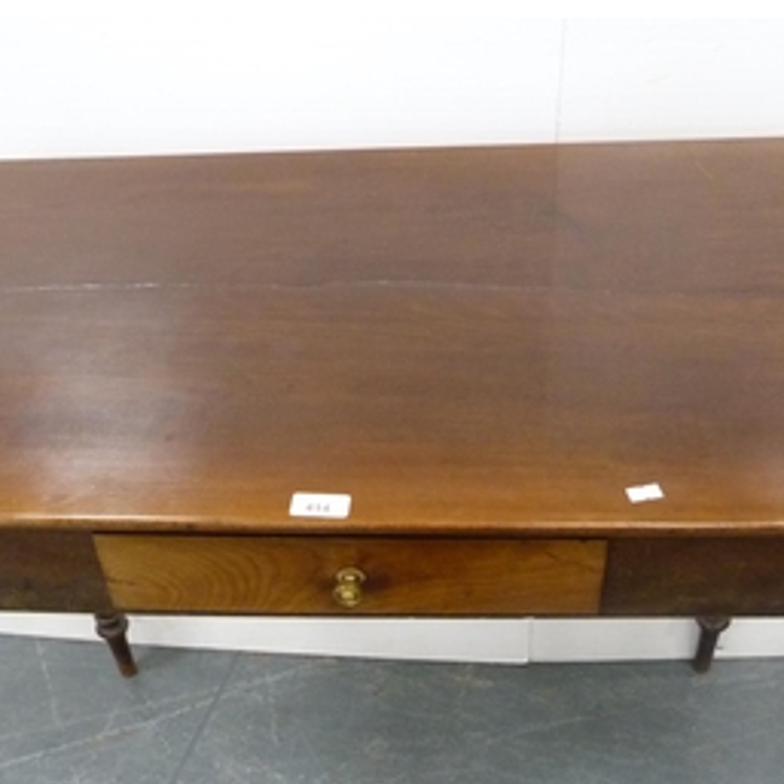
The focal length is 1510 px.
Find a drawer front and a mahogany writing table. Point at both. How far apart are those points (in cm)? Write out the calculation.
Drawer front: pixel (352, 571), depth ~ 106.0 cm
Mahogany writing table: pixel (388, 413), depth ~ 108.7 cm
Offset in the image plane ~ 11.8 cm
Depth offset = 108.7 - 106.0 = 2.7 cm
Distance = sqrt(offset in the image plane**2 + depth offset**2) = sqrt(11.8**2 + 2.7**2) = 12.1 cm
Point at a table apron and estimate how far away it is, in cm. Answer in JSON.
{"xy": [382, 562], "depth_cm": 105.4}
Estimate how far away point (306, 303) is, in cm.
119.3
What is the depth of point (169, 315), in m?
1.188
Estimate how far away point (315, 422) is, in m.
1.084
